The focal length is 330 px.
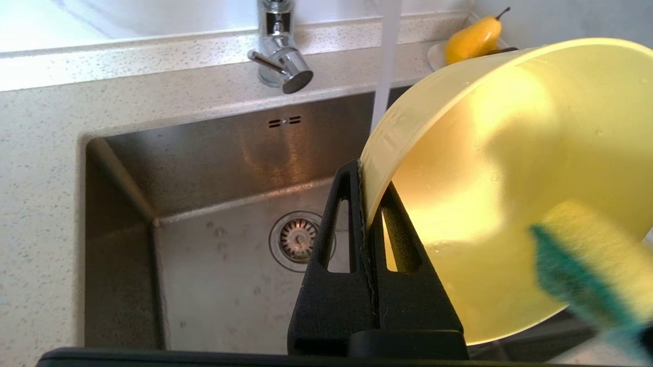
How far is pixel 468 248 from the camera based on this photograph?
18.8 centimetres

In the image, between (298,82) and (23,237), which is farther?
(298,82)

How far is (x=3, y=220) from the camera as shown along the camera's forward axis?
0.314 meters

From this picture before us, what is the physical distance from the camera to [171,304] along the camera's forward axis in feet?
1.581

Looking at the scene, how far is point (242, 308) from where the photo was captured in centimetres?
49.5

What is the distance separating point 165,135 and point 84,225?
5.67 inches

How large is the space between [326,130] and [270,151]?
0.306ft

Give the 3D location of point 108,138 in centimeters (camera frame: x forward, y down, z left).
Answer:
(39.2, -5.9, 26.1)

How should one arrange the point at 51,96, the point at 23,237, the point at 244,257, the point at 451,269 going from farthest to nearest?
the point at 244,257
the point at 51,96
the point at 23,237
the point at 451,269

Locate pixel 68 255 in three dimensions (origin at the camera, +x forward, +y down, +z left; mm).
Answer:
(301, 62, 238)

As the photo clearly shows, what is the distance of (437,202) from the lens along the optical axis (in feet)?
0.613

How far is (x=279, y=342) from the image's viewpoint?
0.479 m

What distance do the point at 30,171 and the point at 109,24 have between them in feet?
0.630

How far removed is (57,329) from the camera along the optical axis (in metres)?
0.267

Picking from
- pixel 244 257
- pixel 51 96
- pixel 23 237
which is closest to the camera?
pixel 23 237

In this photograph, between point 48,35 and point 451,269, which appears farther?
point 48,35

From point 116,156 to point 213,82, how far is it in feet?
0.510

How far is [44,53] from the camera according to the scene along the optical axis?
390 mm

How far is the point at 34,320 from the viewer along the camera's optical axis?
269 mm

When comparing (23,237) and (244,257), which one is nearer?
(23,237)

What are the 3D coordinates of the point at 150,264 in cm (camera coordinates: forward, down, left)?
(48.2, 11.2, 25.9)

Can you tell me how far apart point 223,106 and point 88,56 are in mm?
173

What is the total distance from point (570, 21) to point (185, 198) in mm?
637
